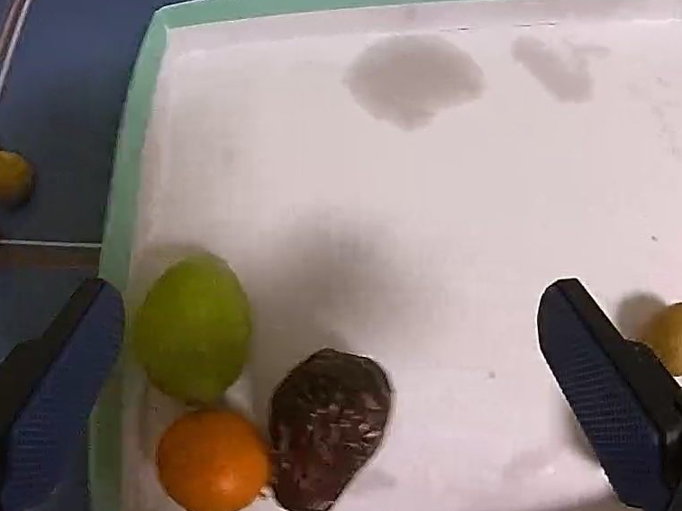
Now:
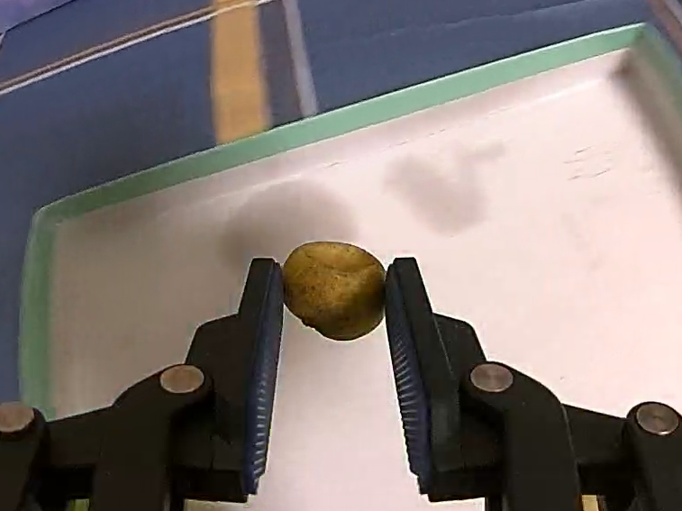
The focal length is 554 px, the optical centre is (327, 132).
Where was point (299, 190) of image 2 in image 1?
[432, 44]
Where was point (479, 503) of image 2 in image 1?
hidden
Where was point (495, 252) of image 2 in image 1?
[602, 125]
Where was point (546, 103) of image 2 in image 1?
[642, 25]
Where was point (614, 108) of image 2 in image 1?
out of view
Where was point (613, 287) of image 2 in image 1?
out of view
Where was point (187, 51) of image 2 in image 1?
out of view
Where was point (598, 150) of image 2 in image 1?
out of view
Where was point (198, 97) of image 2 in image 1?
out of view
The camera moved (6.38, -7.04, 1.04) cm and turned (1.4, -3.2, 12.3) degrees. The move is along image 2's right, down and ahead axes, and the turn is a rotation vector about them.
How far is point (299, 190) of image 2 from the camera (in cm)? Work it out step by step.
Same point in image 1: (432, 44)
Lens distortion: small
Without the rotation = (432, 44) rotated by (-1.4, 3.2, -12.3) degrees = (444, 33)
Parallax in y = 33 − 190 = -157 px
Pixels from centre = 33 − 132 = -99 px
Depth = (focal length × move down − pixels from centre × move ahead) / parallax = (554 × (-7.04) − (-99) × 1.04) / (-157) = (-3900.16 − (-102.96)) / (-157) = -3797.2 / (-157) = 24.2 cm
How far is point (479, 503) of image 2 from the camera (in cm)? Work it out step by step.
Same point in image 1: hidden, so can't triangulate
Depth ≈ 15.4 cm
